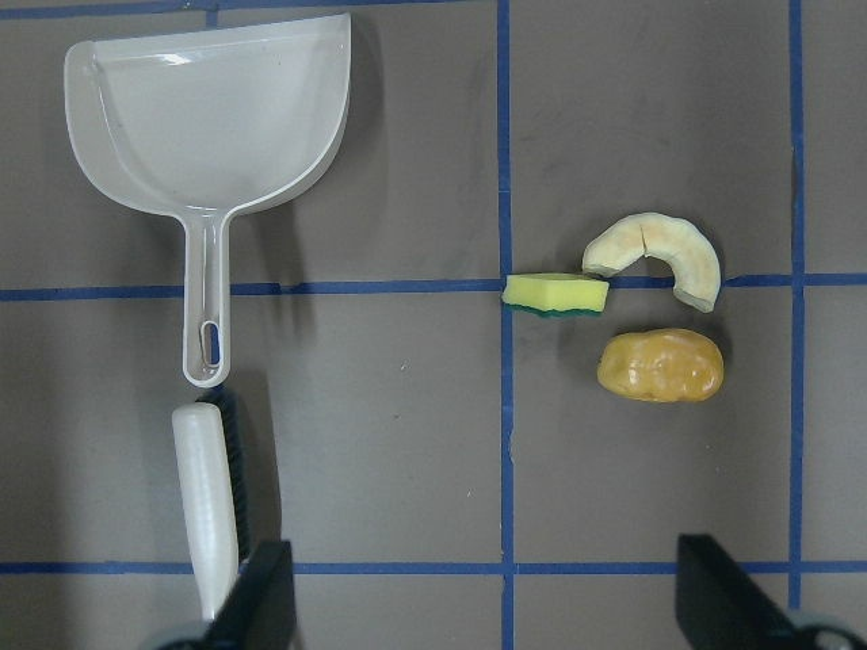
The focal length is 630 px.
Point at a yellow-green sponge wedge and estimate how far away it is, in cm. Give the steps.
Pixel: (546, 294)
Endpoints: (503, 295), (606, 295)
Size in the image = 606 - 503 = 103 px
True size ~ 8.0 cm
Distance = focal length * true size / size in the image = 630 * 8.0 / 103 = 48.9 cm
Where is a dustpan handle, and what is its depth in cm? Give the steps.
Pixel: (206, 276)
Endpoints: (206, 217), (206, 386)
Size in the image = 386 - 217 = 169 px
True size ~ 12.4 cm
Distance = focal length * true size / size in the image = 630 * 12.4 / 169 = 46.2 cm
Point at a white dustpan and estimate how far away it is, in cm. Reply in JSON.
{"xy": [203, 129], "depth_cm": 52.6}
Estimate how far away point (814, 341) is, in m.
0.52
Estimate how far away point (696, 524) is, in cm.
52.5
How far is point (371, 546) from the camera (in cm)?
53.5
